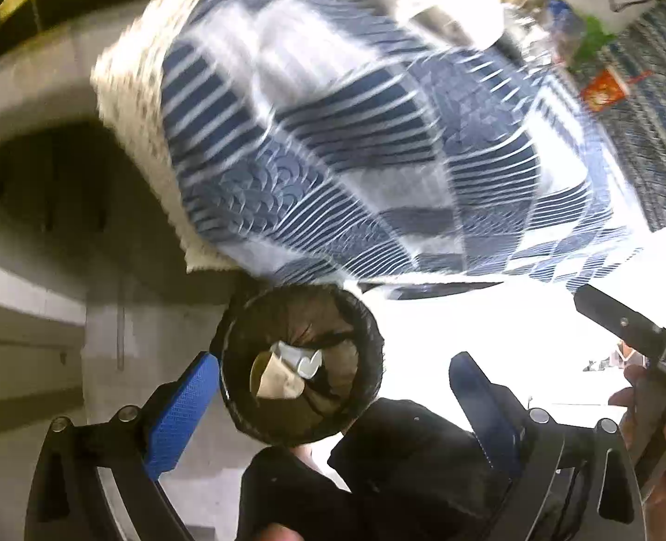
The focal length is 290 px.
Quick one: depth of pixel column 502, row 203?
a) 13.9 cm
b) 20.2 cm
b
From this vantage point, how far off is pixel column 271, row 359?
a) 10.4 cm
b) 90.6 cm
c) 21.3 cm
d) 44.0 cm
d
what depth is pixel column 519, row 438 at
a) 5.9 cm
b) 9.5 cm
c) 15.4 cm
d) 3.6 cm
a
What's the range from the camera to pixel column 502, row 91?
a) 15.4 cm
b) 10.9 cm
a
